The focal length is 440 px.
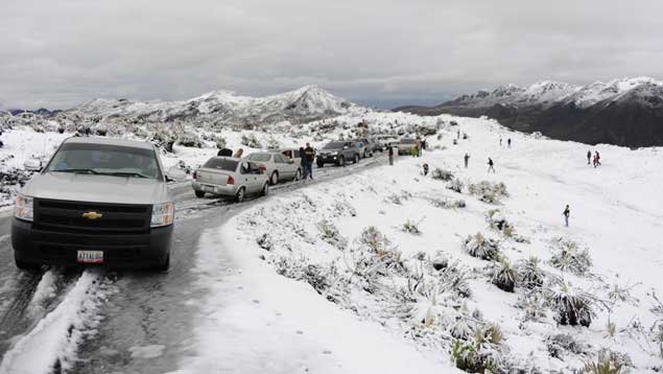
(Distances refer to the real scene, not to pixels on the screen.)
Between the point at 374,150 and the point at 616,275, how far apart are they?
3286cm

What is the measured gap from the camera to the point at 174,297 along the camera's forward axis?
5.72 m

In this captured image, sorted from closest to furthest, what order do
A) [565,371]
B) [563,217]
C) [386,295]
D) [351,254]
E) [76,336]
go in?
[76,336], [565,371], [386,295], [351,254], [563,217]

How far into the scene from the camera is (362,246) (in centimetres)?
1228

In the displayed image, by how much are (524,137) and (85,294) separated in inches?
3138

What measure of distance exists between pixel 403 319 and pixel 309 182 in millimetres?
15696

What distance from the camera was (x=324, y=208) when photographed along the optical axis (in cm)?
1631

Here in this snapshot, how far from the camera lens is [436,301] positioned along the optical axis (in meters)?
7.76

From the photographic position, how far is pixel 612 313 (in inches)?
430

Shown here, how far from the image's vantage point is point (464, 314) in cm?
702

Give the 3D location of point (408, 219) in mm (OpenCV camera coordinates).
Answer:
(3008, 1281, 17156)

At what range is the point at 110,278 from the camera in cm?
613

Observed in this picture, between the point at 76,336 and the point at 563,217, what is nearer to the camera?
the point at 76,336

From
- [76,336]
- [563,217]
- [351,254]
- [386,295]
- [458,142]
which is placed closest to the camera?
[76,336]

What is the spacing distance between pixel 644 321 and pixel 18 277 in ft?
43.5

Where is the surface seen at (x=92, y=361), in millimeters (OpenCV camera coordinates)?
(-2140, 1565, 3943)

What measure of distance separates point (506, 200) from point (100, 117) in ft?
107

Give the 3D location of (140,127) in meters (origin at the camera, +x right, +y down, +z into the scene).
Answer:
(-14.87, -4.59, 34.28)

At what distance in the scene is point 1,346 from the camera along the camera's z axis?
4.05m

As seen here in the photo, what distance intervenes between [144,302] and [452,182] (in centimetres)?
2619

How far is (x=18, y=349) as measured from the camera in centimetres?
394

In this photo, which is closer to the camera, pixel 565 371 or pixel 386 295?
pixel 565 371

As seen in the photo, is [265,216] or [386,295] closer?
[386,295]
